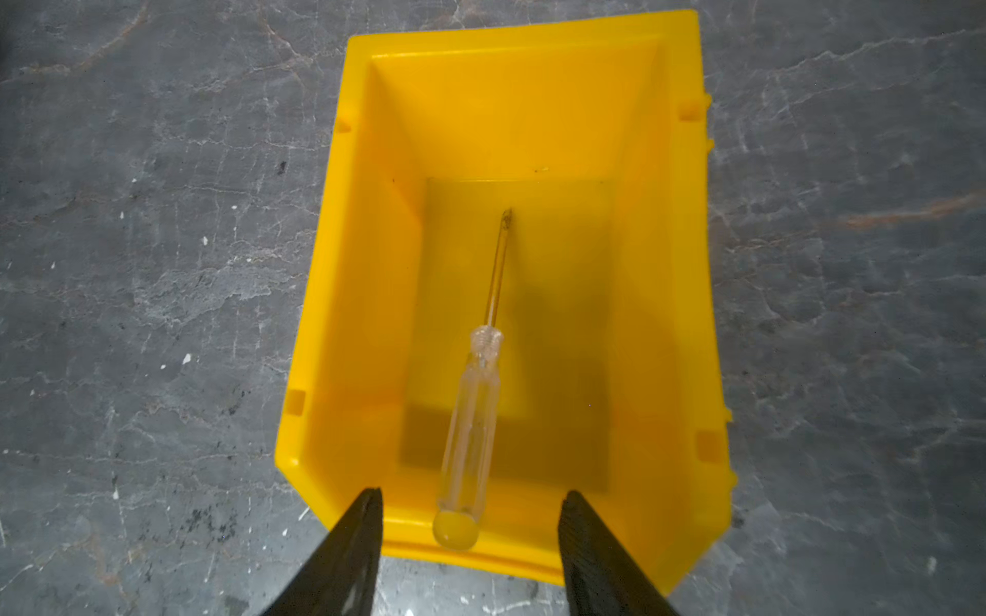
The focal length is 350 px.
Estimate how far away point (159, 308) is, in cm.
21.4
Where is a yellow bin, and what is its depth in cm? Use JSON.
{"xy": [363, 320], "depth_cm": 13.2}
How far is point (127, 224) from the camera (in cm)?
23.1
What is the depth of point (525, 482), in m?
0.160
